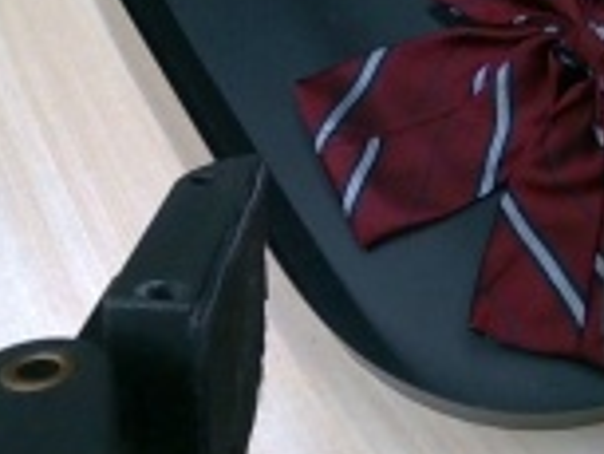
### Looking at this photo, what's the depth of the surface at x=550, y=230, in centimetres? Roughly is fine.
24 cm.

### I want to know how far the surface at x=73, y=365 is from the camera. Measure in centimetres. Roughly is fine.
7 cm.

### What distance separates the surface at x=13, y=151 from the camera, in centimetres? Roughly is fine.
31 cm.

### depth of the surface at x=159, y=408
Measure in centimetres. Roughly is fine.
7 cm.

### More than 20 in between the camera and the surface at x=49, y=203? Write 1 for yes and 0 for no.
0

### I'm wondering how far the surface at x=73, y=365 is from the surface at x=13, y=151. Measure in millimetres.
254 mm.

